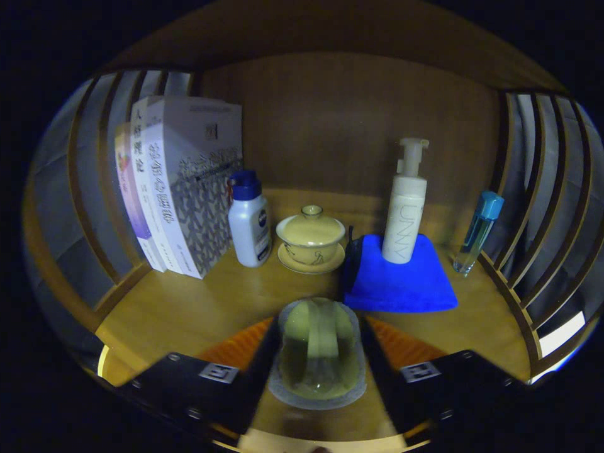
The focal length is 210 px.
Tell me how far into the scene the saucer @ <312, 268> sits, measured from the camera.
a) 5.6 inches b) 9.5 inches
b)

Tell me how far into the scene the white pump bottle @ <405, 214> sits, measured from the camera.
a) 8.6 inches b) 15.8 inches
a)

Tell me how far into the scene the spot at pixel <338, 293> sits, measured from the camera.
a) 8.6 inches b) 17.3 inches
a)

